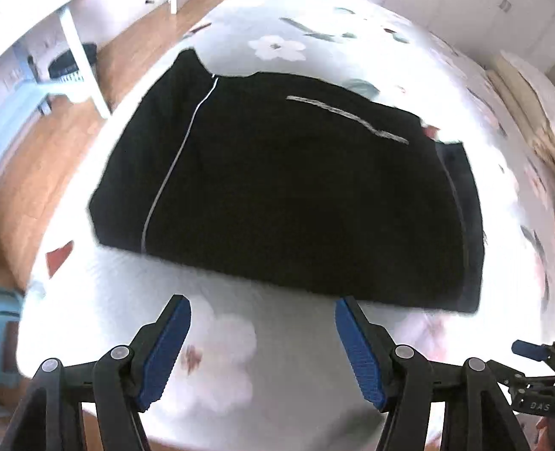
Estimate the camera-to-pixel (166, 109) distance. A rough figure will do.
280 mm
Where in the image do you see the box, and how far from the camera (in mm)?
can't see any box
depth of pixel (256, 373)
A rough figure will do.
262 mm
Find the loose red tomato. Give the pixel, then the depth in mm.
not in frame
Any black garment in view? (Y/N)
Y
